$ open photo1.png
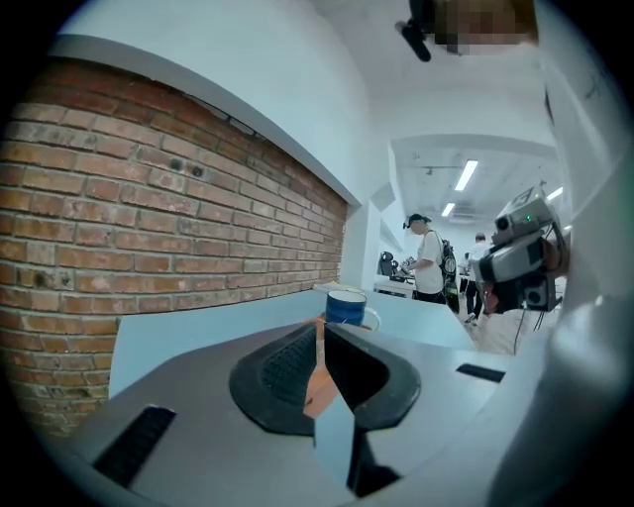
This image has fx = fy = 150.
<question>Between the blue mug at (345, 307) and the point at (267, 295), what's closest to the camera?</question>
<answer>That would be the blue mug at (345, 307).</answer>
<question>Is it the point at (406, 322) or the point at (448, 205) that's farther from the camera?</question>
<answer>It's the point at (448, 205).</answer>
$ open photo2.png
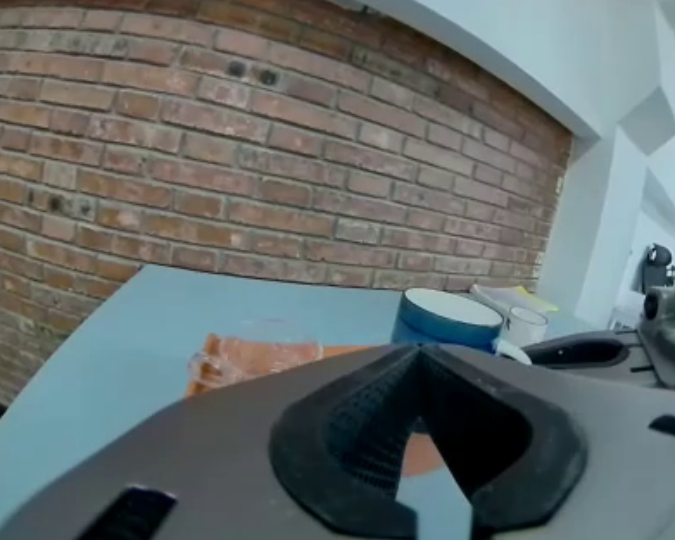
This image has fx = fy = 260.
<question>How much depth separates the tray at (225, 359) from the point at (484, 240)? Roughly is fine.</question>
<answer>The gap is 47 cm.</answer>
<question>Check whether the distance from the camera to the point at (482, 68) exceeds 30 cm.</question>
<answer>Yes.</answer>
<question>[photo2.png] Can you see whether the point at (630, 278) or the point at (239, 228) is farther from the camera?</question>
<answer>Probably the point at (630, 278).</answer>
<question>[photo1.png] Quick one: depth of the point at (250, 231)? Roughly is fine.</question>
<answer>Around 54 cm.</answer>
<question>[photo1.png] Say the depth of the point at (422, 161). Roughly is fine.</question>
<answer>It's roughly 231 cm from the lens.</answer>
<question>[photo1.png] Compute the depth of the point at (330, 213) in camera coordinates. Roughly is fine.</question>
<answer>Maybe 101 cm.</answer>
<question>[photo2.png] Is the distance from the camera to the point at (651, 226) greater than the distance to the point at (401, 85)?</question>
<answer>Yes.</answer>
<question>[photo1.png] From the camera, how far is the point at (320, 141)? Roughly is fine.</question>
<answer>Depth: 62 cm.</answer>
